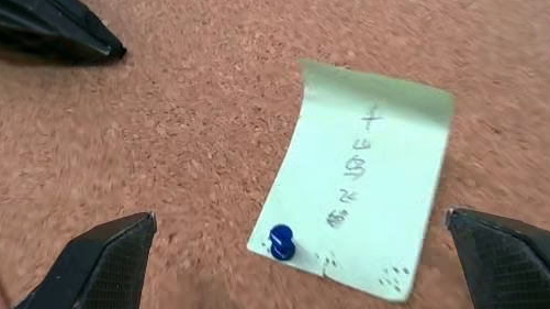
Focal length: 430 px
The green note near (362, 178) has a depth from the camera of 0.149 m.
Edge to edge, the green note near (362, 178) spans 0.052 m.
